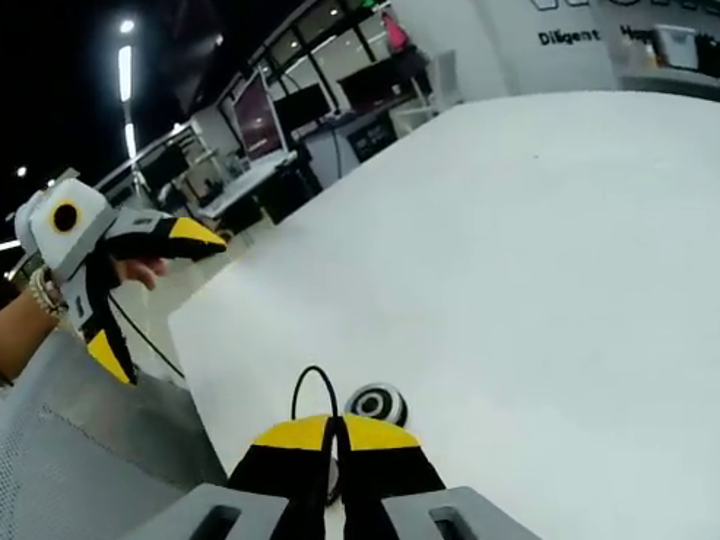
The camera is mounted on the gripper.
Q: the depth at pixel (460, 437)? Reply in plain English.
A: Pixel (460, 437) sits 17.2 centimetres from the camera.
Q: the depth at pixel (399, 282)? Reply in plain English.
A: Pixel (399, 282) sits 32.8 centimetres from the camera.
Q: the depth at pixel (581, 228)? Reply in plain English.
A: Pixel (581, 228) sits 26.6 centimetres from the camera.
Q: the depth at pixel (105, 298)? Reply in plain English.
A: Pixel (105, 298) sits 19.4 centimetres from the camera.
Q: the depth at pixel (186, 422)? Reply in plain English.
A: Pixel (186, 422) sits 29.1 centimetres from the camera.
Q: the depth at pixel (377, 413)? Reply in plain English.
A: Pixel (377, 413) sits 18.9 centimetres from the camera.
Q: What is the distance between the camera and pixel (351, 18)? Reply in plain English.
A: Seen from the camera, pixel (351, 18) lies at a depth of 269.1 centimetres.
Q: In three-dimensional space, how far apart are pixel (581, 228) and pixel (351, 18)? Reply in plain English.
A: The actual distance between pixel (581, 228) and pixel (351, 18) is close to 375.7 centimetres.
